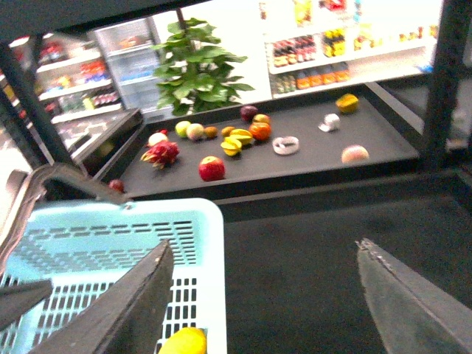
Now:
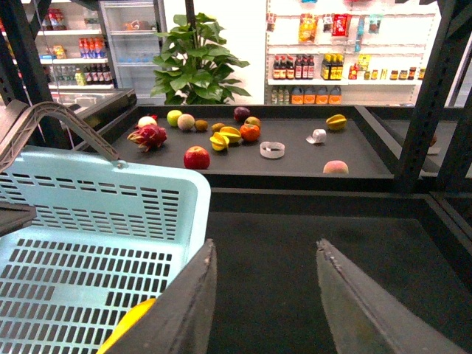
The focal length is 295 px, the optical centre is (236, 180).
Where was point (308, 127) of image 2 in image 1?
[319, 114]
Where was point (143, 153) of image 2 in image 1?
[159, 171]
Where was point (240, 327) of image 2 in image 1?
[282, 341]
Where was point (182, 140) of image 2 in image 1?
[194, 150]
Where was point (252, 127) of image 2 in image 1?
[262, 126]
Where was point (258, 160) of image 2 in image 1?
[273, 159]
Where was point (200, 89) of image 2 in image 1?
[205, 93]
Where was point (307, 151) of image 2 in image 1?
[323, 140]
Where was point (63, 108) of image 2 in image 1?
[62, 166]
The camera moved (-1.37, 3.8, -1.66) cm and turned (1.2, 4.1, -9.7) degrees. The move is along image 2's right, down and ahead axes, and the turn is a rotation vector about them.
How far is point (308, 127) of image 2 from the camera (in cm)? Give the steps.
In image 1: (319, 114)
Lens distortion: small
With the camera's turn undone = (319, 114) rotated by (-1.2, -4.1, 9.7) degrees = (306, 134)
Shift in y = 134 - 127 = 7 px, too small to triangulate
Depth by eye ≈ 138.3 cm
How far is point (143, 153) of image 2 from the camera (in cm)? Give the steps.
In image 1: (159, 171)
Lens distortion: small
With the camera's turn undone = (159, 171) rotated by (-1.2, -4.1, 9.7) degrees = (138, 162)
Shift in y = 162 - 153 = 9 px, too small to triangulate
Depth by eye ≈ 117.6 cm
